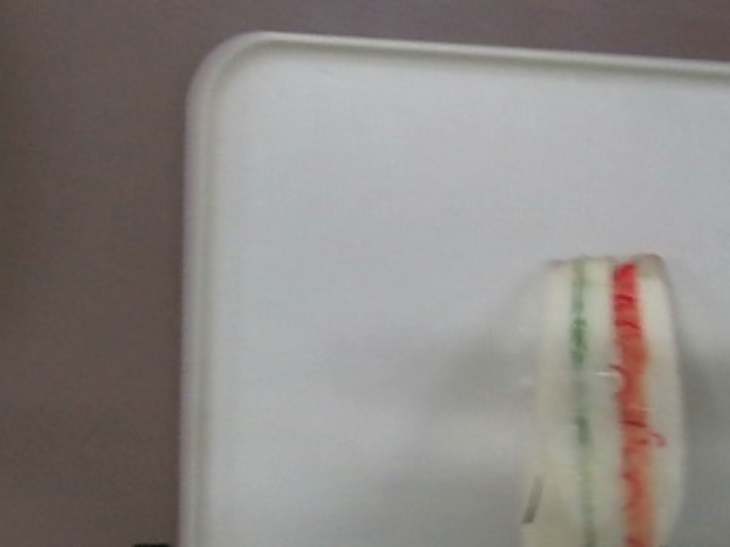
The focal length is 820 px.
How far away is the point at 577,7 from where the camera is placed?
331mm

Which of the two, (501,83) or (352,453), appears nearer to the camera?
(501,83)

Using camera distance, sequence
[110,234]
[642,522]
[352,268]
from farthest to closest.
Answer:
1. [110,234]
2. [352,268]
3. [642,522]

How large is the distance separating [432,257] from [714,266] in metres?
0.121

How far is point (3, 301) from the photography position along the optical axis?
403 millimetres

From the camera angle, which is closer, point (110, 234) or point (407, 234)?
point (407, 234)

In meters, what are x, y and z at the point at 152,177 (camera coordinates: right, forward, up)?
(-0.093, 0.381, 0.042)

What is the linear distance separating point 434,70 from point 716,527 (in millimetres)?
235

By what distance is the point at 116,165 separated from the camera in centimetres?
38.4

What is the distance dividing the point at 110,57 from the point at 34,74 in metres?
0.036

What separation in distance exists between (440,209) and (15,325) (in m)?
0.206

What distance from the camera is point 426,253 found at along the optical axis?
14.01 inches

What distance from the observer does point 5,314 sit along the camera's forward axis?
1.326 ft

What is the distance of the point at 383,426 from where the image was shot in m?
0.369

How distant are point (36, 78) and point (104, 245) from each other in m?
0.078

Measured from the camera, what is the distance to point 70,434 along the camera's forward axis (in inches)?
15.95

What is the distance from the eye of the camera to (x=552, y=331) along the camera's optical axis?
0.340 m

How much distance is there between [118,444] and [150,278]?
81 mm

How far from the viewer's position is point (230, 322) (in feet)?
1.243

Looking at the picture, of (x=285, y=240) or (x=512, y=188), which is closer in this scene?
(x=512, y=188)

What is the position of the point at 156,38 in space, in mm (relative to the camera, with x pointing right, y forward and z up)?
(-89, 373, 102)

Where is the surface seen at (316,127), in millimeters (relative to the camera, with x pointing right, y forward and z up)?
(-20, 360, 63)

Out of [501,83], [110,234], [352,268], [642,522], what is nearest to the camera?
[642,522]
